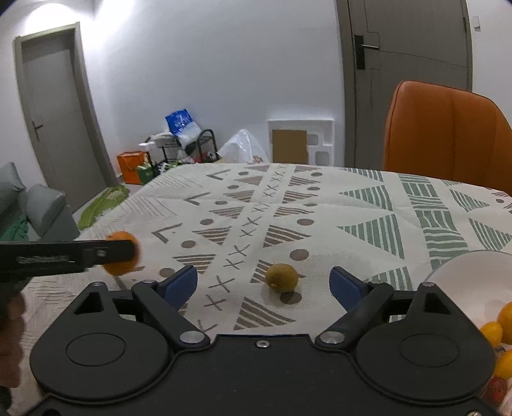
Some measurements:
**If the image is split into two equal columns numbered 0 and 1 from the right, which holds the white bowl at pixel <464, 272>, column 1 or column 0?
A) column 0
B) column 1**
A

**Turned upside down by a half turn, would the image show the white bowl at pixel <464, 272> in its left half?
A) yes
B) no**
A

